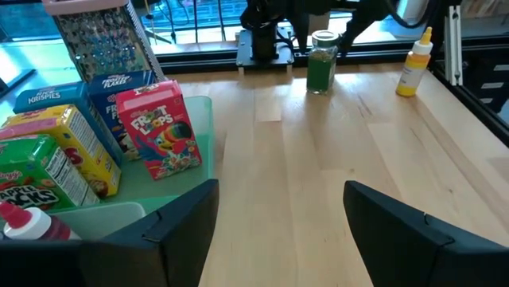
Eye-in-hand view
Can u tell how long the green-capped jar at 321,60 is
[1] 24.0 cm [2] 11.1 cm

2

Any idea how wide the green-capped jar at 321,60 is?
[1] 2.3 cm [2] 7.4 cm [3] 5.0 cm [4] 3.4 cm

3

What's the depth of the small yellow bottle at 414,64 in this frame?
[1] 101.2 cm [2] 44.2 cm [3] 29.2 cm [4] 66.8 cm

2

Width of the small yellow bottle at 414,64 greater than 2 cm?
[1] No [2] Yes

2

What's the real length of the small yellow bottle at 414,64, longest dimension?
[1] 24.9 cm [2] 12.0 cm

2

